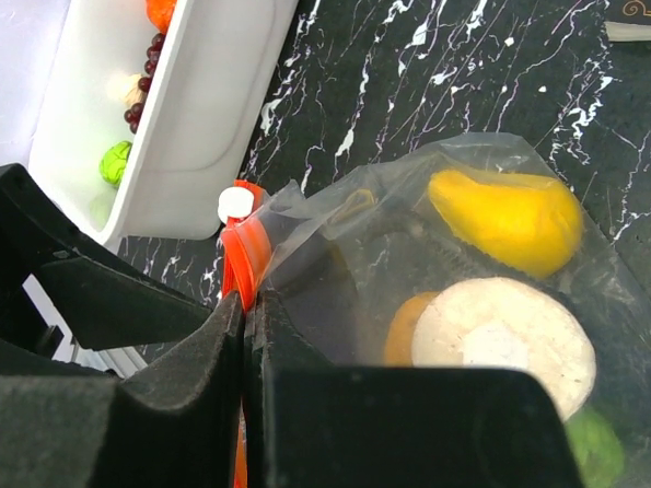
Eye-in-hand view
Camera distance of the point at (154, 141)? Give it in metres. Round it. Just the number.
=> 0.43
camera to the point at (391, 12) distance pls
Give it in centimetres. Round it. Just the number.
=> 44
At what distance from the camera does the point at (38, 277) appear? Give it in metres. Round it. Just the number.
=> 0.21
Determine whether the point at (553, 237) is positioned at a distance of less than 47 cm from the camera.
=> Yes
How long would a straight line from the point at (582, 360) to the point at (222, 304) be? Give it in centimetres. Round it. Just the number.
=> 17
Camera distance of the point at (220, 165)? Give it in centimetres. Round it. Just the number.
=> 51
